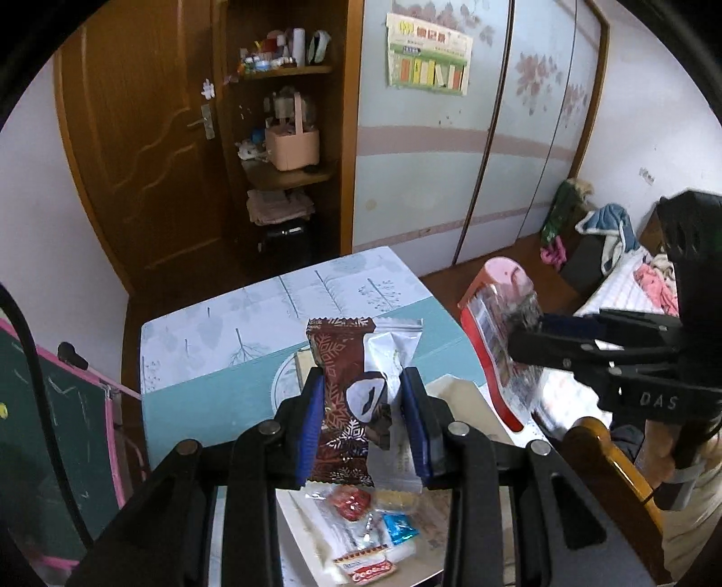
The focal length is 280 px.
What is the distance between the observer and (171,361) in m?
0.461

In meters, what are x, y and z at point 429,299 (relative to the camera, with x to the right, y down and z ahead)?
(0.157, -0.015, 0.605)

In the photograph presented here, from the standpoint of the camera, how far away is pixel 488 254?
1.839 metres

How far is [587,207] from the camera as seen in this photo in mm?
1508

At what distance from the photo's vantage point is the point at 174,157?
1.004 meters

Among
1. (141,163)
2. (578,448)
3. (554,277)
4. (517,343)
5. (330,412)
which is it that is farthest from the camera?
(554,277)

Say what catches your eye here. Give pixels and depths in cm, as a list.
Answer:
- table [189,361]: 46.6 cm

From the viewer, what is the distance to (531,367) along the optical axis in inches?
5.58

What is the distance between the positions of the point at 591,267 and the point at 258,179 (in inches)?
88.76

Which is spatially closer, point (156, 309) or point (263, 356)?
point (263, 356)

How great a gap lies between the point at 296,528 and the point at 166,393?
13.65 inches

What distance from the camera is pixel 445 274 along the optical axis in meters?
1.669

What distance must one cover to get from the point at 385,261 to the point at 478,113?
0.924 meters

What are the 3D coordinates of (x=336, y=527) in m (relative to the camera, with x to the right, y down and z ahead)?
(-0.029, 0.286, 0.274)

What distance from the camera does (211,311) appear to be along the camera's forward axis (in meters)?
0.552

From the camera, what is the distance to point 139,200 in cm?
103.8

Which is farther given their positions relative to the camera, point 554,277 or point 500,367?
point 554,277

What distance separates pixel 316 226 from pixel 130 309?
126.2cm
